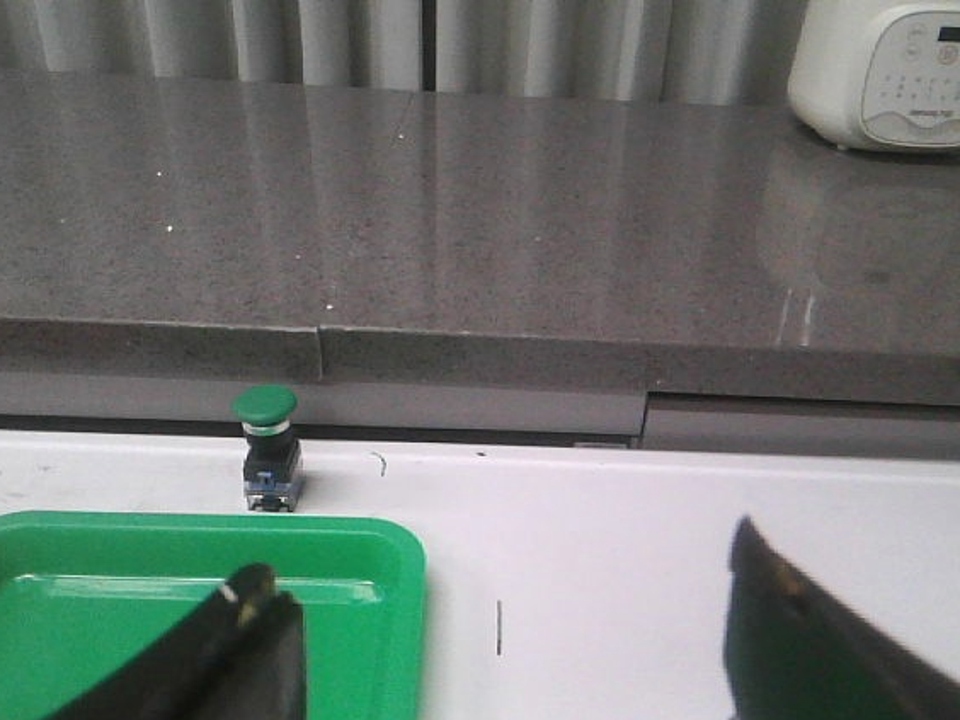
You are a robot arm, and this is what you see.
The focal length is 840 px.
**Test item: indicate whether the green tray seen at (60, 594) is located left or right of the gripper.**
Left

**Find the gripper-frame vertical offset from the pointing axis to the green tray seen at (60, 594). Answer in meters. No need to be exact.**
0.20 meters down

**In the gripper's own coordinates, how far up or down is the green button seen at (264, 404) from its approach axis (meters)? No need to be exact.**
0.12 meters down

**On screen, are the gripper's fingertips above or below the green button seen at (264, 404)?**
Below

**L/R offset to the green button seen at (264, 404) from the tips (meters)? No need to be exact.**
0.14 meters left

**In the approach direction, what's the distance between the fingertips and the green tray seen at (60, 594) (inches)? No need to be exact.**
12 inches

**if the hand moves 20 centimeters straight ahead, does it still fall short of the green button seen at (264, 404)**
Yep

